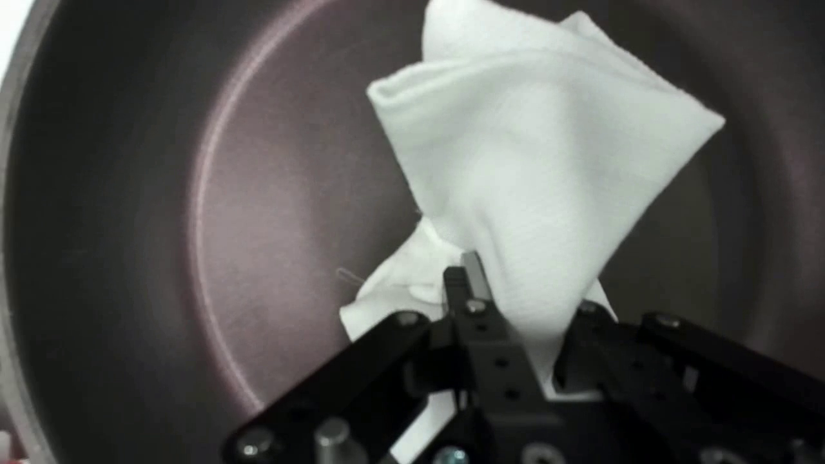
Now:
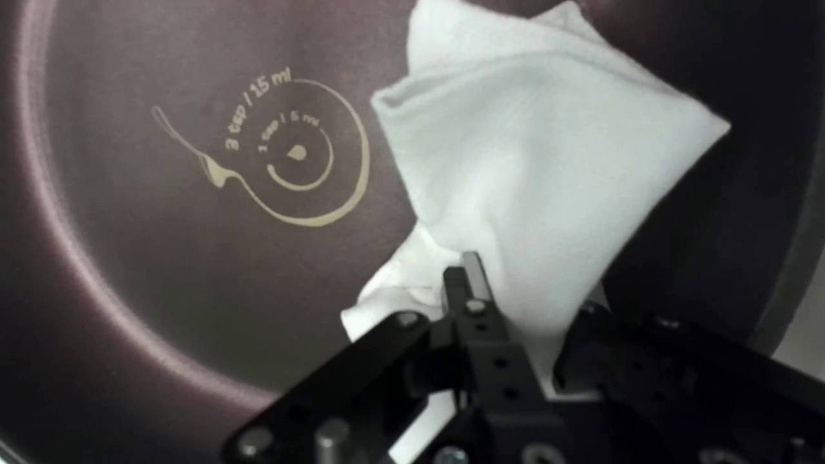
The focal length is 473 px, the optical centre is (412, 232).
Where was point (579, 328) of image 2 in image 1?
on the gripper
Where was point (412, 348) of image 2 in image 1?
on the gripper
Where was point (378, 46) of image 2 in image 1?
hidden
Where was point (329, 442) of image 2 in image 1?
on the gripper
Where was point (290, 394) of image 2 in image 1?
on the gripper
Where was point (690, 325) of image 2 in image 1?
on the gripper
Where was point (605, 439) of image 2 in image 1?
on the gripper
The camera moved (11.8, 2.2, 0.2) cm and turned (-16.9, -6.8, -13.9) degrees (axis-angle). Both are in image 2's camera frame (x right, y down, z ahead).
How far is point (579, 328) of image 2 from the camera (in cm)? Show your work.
In image 1: it moves with the camera, so can't triangulate
Depth by eye ≈ 12.3 cm
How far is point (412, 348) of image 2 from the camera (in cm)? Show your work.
In image 1: it moves with the camera, so can't triangulate
Depth by eye ≈ 11.0 cm
